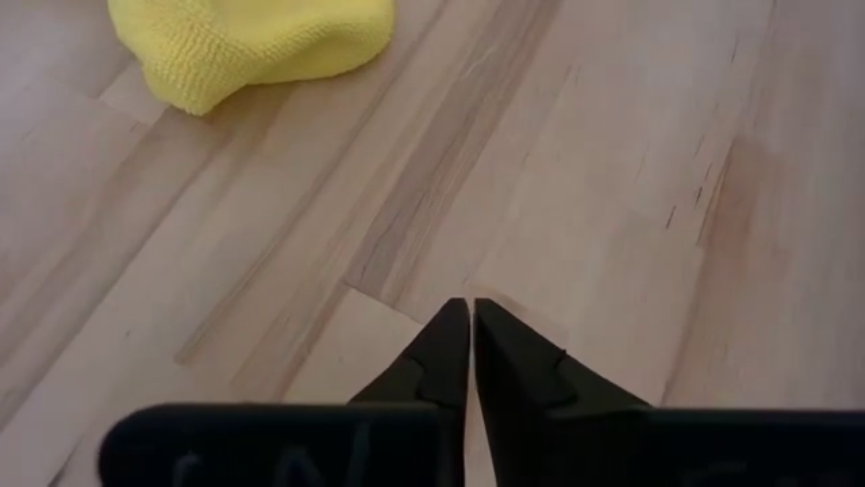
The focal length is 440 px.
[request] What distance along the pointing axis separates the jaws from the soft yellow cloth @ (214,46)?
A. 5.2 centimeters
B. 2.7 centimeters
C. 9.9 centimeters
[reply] A
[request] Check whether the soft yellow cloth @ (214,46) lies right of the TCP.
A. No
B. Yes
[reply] A
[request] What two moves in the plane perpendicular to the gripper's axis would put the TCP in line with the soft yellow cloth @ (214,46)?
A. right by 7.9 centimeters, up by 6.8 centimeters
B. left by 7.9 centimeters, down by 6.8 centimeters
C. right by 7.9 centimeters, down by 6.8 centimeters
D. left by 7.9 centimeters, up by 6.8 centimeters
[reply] D
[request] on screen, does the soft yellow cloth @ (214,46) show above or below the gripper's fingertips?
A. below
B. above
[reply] B
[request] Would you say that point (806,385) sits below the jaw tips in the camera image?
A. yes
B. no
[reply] A
